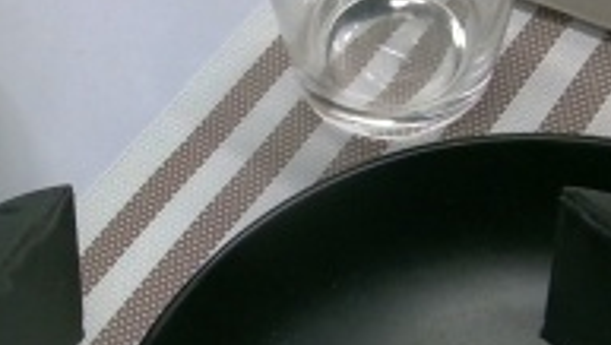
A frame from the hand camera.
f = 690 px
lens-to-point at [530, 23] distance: 231 millimeters
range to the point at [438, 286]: 183 millimeters
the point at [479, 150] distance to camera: 182 millimeters
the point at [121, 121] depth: 233 millimeters
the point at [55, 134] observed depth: 234 millimeters
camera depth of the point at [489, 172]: 182 millimeters
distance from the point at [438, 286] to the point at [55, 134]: 139 millimeters
